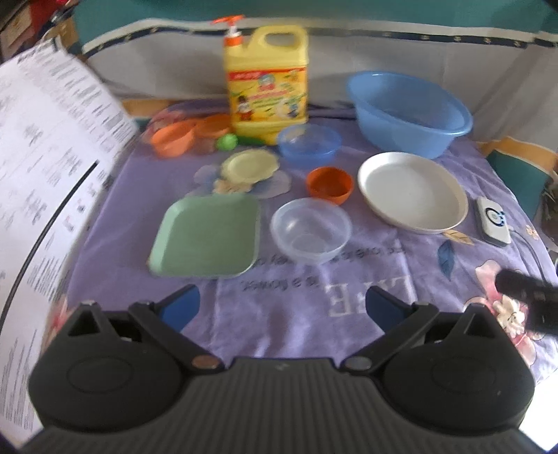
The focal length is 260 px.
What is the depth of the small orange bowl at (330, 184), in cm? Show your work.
True size ≈ 6.9 cm
Edge pixels: (306, 177), (352, 191)
Size in pixels = sqrt((352 - 306)^2 + (191 - 177)^2) = 48 px
Distance from the camera = focal length * true size / size in pixels = 260 * 6.9 / 48 = 37.4 cm
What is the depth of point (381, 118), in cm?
38.4
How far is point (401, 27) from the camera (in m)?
0.401
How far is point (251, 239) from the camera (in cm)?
33.8
